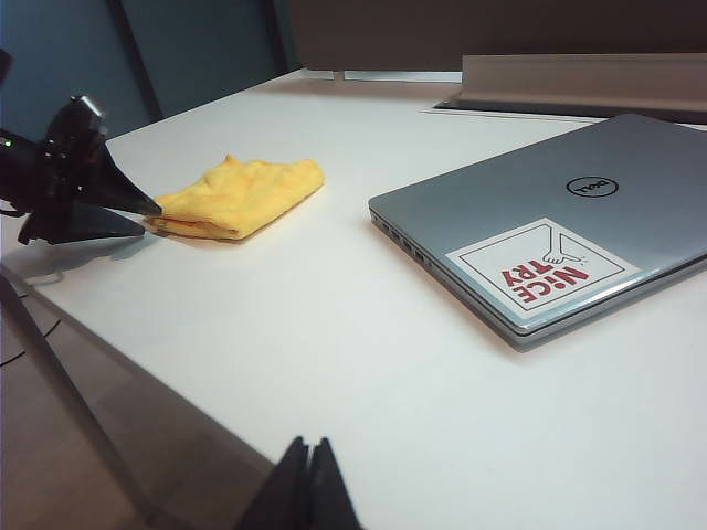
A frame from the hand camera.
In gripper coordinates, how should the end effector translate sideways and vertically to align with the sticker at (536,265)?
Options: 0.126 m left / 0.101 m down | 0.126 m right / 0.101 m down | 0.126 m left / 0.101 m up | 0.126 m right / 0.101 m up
0.126 m right / 0.101 m down

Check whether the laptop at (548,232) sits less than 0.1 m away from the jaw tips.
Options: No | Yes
No

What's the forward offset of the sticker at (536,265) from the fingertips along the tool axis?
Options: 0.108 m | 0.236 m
0.236 m

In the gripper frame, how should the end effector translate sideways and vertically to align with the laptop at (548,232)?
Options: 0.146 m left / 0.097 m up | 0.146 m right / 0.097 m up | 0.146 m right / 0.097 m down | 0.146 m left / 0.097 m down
0.146 m right / 0.097 m down

